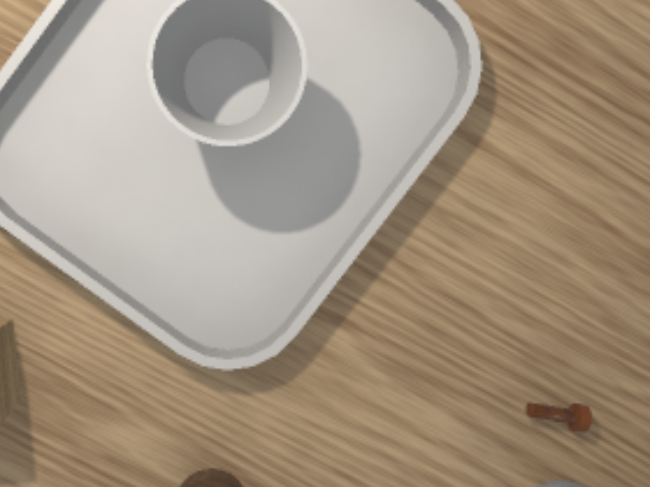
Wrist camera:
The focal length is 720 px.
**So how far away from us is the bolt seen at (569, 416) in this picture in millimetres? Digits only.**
503

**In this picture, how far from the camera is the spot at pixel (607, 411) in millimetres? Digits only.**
521

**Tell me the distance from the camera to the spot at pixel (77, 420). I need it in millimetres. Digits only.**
470

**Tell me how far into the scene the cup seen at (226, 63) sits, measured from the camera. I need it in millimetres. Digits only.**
454

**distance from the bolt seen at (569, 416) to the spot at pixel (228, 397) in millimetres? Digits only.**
230

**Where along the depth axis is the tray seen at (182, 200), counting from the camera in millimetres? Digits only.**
463

